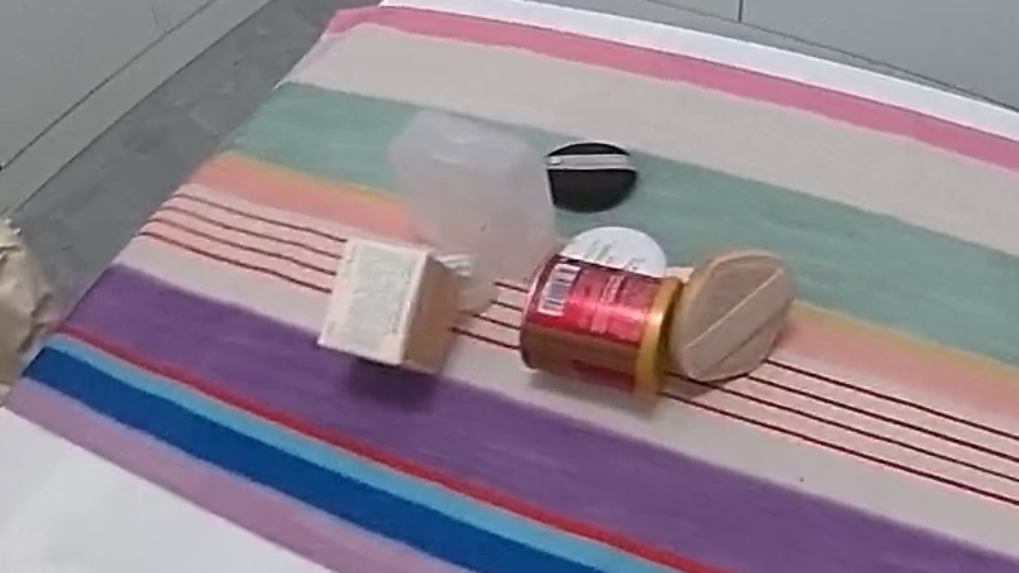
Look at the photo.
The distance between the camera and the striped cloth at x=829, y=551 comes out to 15 in.
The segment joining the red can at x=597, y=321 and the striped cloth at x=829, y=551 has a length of 6 in.
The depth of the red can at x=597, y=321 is 16 in.
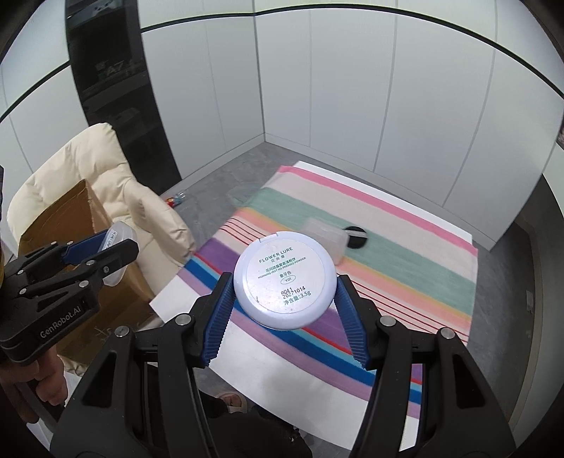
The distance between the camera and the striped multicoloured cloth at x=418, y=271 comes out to 14 in.
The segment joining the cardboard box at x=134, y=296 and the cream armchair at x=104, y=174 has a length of 17 in.
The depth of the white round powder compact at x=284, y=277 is 4 in.
